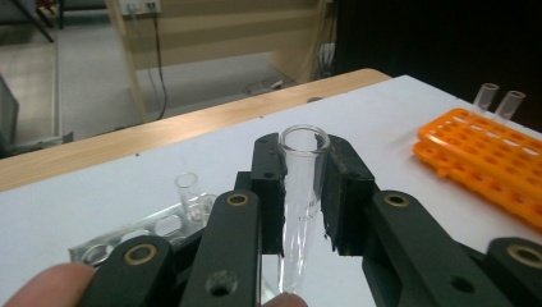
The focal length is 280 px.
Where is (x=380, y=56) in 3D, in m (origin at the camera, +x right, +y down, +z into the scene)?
(0.550, -0.487, 1.390)

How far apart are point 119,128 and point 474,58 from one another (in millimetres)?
1725

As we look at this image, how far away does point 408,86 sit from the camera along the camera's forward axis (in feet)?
1.944

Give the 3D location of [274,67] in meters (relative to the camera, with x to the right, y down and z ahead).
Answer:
(0.028, -0.717, 2.301)

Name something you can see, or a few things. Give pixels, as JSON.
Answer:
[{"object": "clear tube", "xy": [301, 186]}]

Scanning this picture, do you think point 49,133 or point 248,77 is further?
point 248,77

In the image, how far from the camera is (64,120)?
1.620m

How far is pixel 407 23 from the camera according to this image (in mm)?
1223

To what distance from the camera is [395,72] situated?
4.406 feet

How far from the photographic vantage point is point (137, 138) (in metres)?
0.437

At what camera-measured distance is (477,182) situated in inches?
13.33

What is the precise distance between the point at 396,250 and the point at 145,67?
1.591m

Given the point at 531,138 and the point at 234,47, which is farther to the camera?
the point at 234,47

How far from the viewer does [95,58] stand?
2371 mm

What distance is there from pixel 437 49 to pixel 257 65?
1.477 metres

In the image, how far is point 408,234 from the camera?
0.203ft

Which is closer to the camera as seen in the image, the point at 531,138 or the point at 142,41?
the point at 531,138

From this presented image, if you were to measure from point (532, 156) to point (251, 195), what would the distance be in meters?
0.419
